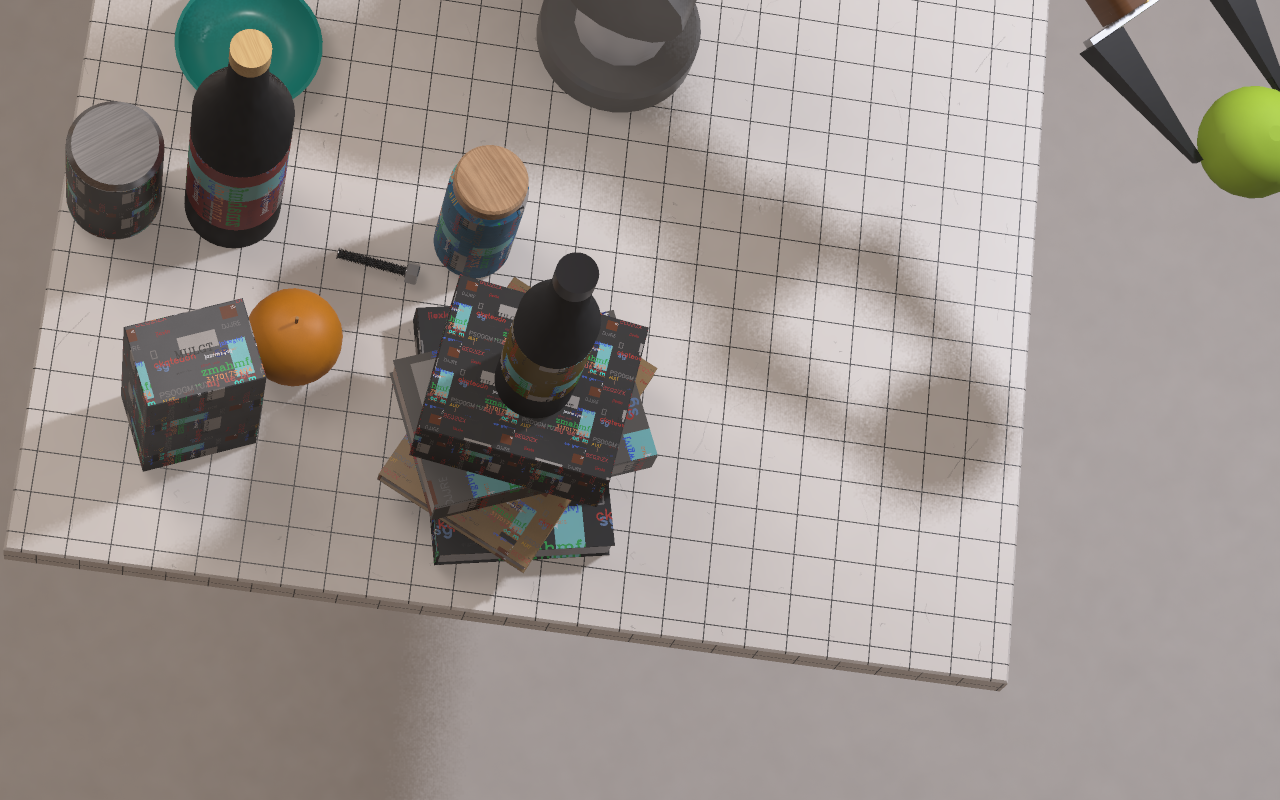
**Question:** To pick up the jar, how wide is it across in metres? Format: JSON
**Answer:** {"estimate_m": 0.06}

**Question:** Straight-line distance, the bottle at pixel [239, 147] to the jar at pixel [481, 211] in metres? Format: JSON
**Answer:** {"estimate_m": 0.19}

